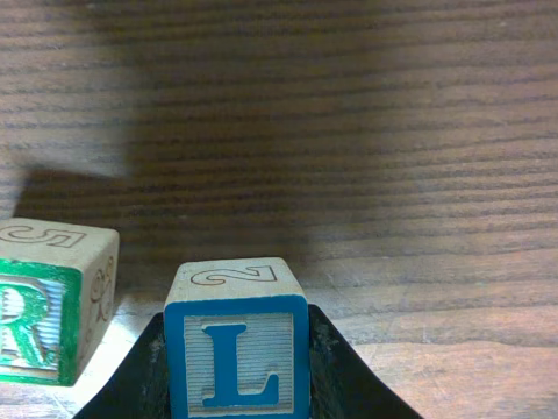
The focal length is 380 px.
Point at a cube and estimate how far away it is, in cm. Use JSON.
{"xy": [236, 303], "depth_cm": 7.5}
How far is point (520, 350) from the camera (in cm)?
11.6
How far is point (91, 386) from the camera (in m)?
0.112
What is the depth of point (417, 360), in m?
0.115
